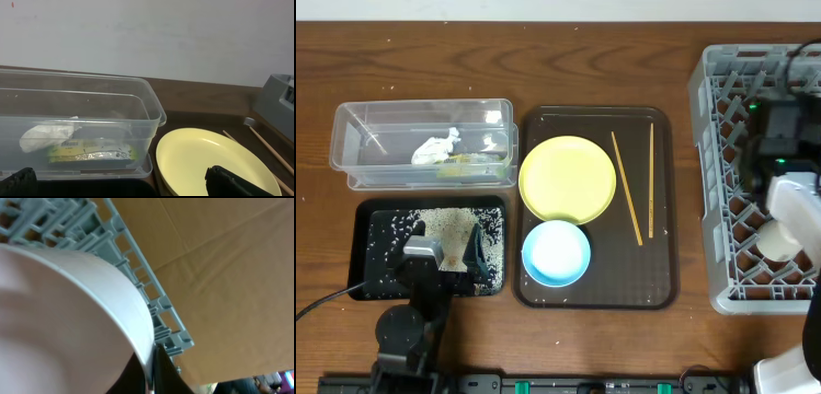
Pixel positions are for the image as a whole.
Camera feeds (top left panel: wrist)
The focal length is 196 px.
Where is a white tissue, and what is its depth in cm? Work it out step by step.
Location: (45, 137)
Endpoints: (19, 142), (74, 128)
Apparent size = √((74 − 19)² + (142 − 128)²) = 57 px
True size ≈ 7.3 cm
Depth = focal length × true size / apparent size = 196 × 7.3 / 57 = 25.1 cm
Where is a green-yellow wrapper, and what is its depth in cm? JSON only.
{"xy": [95, 152], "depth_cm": 27.7}
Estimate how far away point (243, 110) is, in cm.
52.6
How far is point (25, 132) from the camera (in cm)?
23.6
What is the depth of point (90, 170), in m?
0.287
